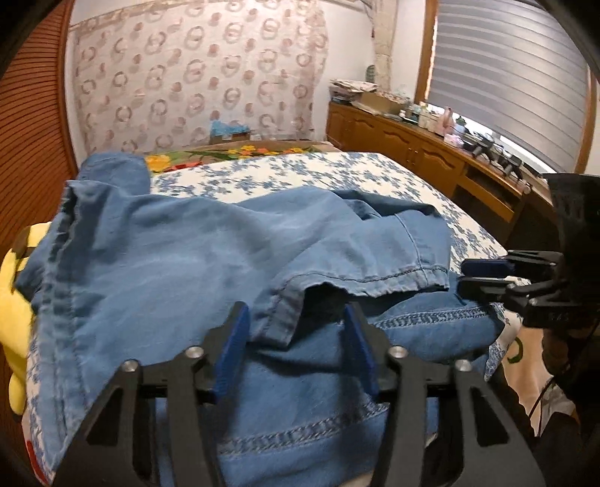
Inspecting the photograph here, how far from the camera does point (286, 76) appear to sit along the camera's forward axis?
162.0cm

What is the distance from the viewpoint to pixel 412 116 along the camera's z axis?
150.6 centimetres

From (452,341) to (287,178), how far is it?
0.32 m

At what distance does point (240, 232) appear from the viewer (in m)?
0.18

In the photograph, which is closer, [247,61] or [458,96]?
[458,96]

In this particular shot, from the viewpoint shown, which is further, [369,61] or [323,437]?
[369,61]

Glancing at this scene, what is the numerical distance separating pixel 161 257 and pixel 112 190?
7.5 cm

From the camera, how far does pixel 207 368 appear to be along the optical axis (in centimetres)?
6.7

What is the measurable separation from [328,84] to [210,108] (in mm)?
1152

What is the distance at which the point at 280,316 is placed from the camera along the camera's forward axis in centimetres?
12.4

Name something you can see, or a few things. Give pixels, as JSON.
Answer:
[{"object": "yellow plush toy", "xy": [15, 300]}]

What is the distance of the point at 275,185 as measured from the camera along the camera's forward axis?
1.100ft

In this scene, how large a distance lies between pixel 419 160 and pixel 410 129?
0.23 metres

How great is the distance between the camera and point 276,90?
1.69 metres

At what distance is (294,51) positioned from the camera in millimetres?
1470

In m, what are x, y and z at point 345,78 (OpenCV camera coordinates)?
(0.473, -1.739, 1.843)

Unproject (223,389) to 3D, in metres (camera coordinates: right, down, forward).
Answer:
(-0.026, 0.048, 0.066)

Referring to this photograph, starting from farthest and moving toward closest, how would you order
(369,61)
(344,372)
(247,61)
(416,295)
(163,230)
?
1. (369,61)
2. (247,61)
3. (163,230)
4. (416,295)
5. (344,372)
